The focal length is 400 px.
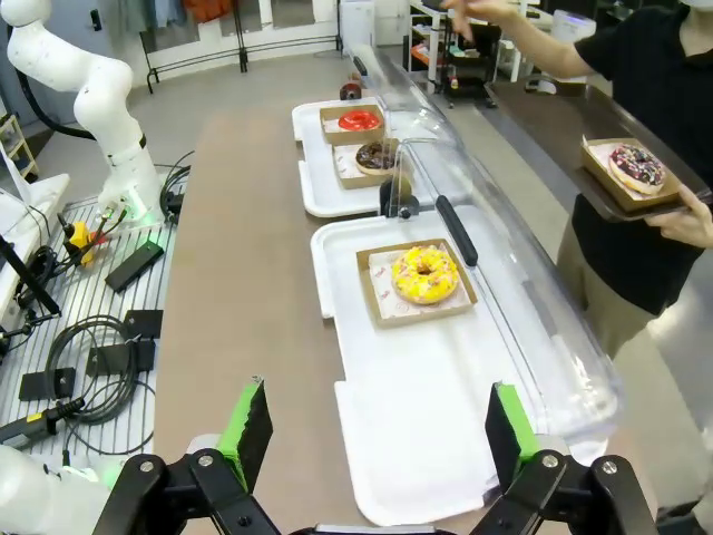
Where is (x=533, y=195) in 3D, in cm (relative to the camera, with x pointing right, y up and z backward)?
(97.8, 45.3, -207.3)

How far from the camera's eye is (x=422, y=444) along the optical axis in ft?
1.388

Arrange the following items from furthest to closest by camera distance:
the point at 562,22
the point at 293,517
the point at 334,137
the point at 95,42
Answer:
1. the point at 95,42
2. the point at 562,22
3. the point at 334,137
4. the point at 293,517

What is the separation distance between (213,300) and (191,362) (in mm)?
108

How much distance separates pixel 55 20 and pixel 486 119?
3857 millimetres

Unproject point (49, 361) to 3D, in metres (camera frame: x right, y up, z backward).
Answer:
(-0.622, -0.171, -0.638)

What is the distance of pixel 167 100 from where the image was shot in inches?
125.44

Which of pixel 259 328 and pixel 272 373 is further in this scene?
pixel 259 328

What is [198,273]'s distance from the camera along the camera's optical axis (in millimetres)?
623

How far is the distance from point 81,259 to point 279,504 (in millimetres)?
795

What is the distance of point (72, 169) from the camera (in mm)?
2551

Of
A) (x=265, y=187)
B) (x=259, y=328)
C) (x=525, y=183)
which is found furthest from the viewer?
(x=525, y=183)

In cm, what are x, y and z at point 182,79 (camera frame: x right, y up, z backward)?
(-179.6, 202.9, -354.7)

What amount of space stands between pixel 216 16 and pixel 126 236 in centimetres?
343.4

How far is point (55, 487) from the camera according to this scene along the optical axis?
35.7 cm

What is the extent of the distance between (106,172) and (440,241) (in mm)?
2792

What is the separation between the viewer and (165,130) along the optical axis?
2746 millimetres

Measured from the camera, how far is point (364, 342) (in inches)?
20.38

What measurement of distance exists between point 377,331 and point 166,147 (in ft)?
8.691

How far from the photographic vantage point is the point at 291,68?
11.335 ft

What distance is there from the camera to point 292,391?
0.485 meters

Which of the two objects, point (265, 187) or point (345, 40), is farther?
point (345, 40)

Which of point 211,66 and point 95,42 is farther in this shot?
point 211,66
